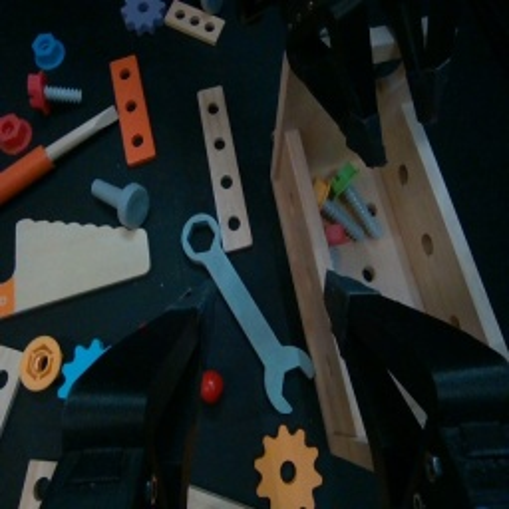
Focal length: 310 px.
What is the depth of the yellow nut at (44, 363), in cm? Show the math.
True size ≈ 3.3 cm
Edge pixels: (22, 363), (60, 363)
Size in pixels = 60 − 22 = 38 px
Distance from the camera = focal length × true size / size in pixels = 310 × 3.3 / 38 = 26.9 cm
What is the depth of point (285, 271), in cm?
29.5
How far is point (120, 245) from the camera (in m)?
0.300
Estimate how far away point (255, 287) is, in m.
0.290
